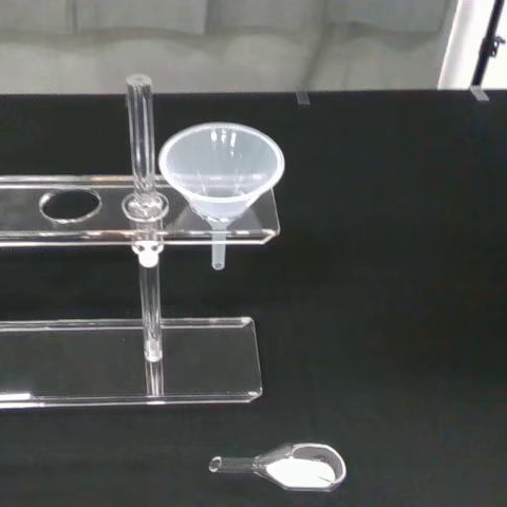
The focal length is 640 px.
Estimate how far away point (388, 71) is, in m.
1.239
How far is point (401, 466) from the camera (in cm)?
53.1
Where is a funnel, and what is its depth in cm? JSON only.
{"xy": [221, 170], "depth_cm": 49.5}
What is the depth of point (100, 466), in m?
0.527
